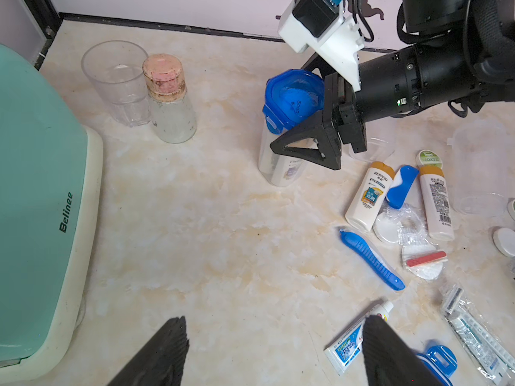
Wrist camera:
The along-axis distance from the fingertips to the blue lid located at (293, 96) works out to 243 millimetres.
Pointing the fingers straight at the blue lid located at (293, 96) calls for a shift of 25 millimetres to the right and 40 millimetres up.
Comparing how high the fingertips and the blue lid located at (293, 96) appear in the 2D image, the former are lower.
